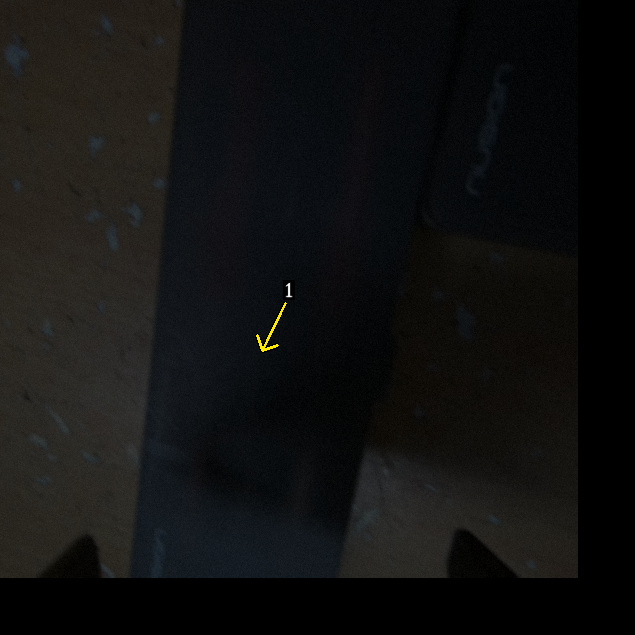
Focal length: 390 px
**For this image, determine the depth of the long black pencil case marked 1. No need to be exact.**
4 inches

